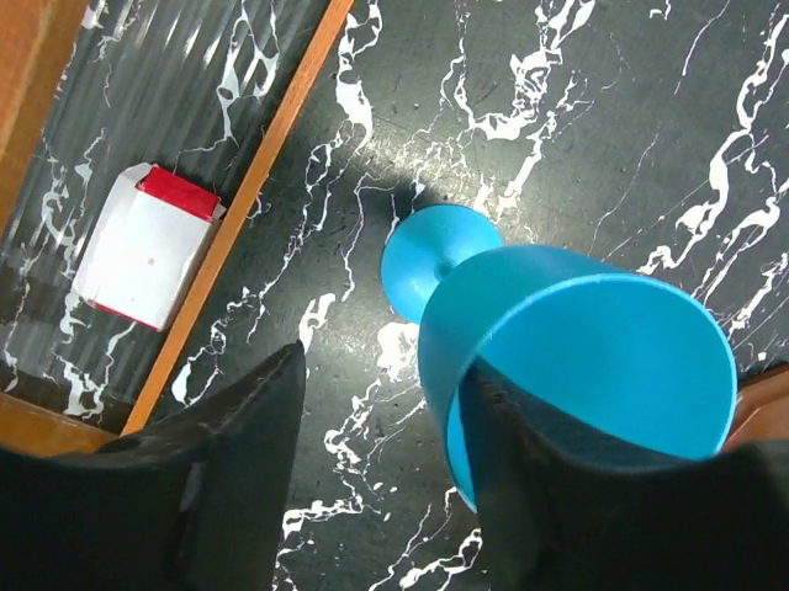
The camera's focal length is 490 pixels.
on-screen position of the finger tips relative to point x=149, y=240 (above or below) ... Below.
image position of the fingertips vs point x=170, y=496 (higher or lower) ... Higher.
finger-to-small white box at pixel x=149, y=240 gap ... 15.3 cm.
